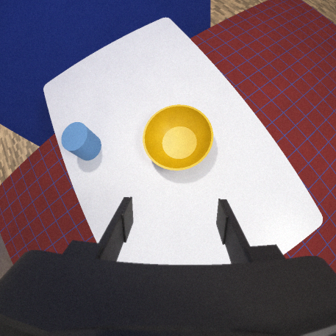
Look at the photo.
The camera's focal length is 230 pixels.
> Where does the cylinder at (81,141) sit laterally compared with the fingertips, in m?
Looks like 0.142 m to the left.
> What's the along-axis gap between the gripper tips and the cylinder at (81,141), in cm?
Close to 18.2 cm.
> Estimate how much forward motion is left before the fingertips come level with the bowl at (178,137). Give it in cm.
Looks like 21.9 cm.
